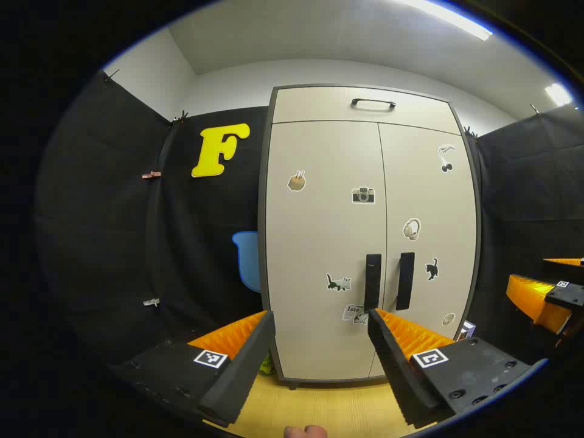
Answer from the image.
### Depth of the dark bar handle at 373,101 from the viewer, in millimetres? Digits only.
388

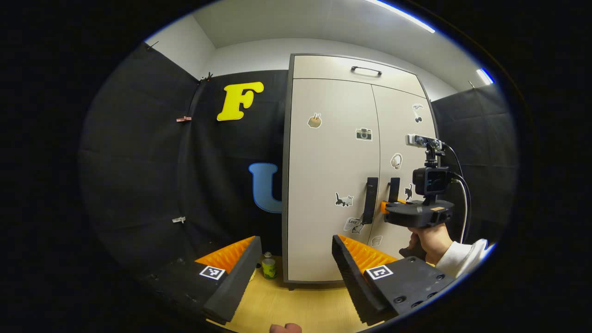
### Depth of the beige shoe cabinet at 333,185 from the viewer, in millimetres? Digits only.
388

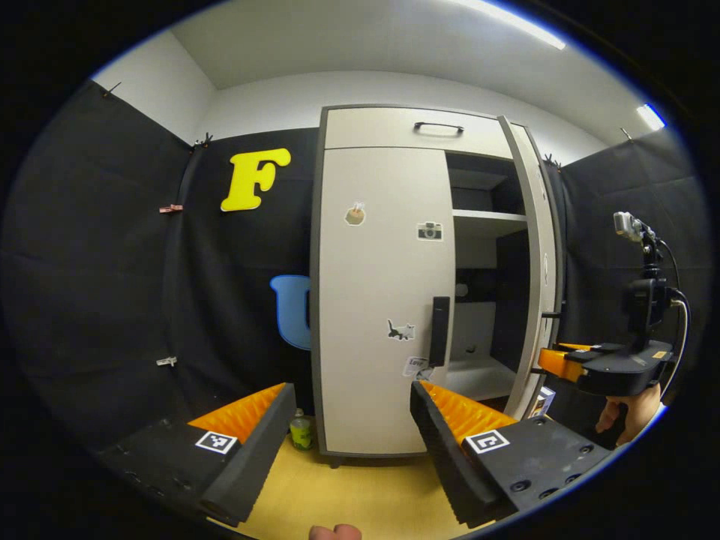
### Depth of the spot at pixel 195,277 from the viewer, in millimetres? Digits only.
816

